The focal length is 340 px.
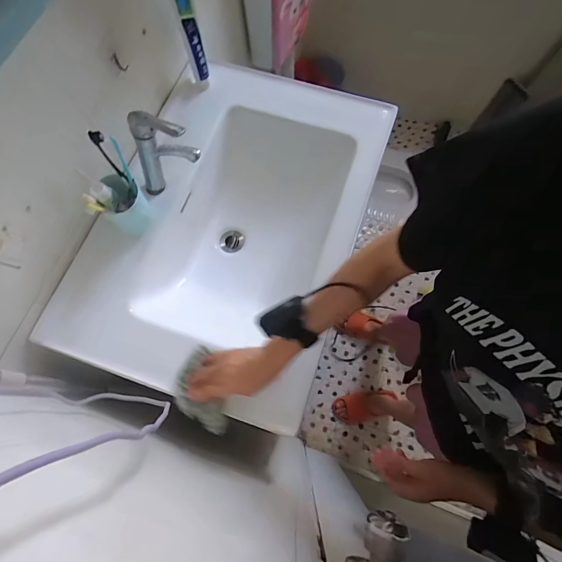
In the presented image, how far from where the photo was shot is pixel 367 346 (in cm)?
138.6

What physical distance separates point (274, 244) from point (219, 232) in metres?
0.146

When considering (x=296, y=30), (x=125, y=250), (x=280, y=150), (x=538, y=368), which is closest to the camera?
(x=538, y=368)

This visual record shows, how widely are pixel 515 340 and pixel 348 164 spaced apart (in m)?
0.626

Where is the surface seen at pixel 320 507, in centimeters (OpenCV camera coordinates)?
(6.7, 38.0, 57.7)

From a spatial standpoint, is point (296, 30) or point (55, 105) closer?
point (55, 105)

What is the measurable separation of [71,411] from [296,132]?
2.268 ft

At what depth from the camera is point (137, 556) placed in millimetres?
488

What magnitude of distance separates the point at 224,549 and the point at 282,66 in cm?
129.4

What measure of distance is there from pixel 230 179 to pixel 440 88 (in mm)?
1180

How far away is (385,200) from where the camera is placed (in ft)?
5.317

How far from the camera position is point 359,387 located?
1.326 meters

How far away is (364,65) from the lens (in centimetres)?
147.7

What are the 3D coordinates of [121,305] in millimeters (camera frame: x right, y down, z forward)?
(-301, 46, 649)

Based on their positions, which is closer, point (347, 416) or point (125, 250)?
point (125, 250)

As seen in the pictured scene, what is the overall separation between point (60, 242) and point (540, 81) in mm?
1878

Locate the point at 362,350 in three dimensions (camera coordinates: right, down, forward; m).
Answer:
(0.328, 0.279, 1.387)

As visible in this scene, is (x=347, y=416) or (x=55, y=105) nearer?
(x=55, y=105)

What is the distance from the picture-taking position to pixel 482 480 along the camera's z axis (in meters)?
0.430

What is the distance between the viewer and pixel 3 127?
490 millimetres

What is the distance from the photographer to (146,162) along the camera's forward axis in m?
0.648

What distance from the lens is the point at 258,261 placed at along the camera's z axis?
34.43 inches

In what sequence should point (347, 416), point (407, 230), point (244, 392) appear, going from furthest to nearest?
1. point (347, 416)
2. point (244, 392)
3. point (407, 230)
